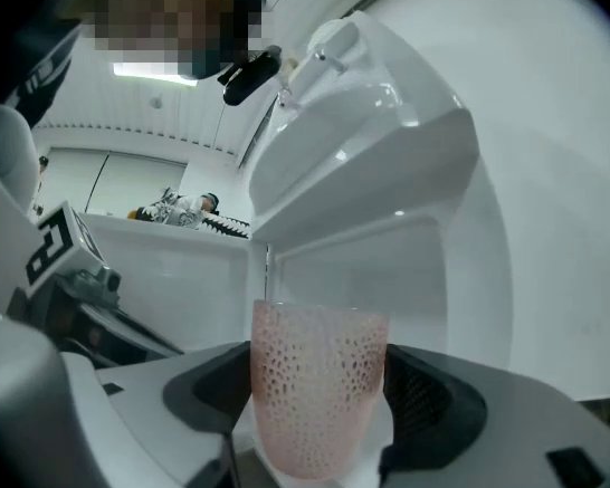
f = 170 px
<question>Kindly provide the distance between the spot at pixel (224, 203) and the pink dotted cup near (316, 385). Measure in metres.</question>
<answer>3.12</answer>
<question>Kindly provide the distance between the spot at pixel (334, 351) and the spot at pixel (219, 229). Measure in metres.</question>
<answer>0.54</answer>
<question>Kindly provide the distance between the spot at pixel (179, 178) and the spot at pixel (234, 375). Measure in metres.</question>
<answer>3.82</answer>
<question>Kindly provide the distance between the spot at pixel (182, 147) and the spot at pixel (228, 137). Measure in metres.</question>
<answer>0.89</answer>
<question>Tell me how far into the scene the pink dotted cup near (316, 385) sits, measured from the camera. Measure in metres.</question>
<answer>0.06</answer>
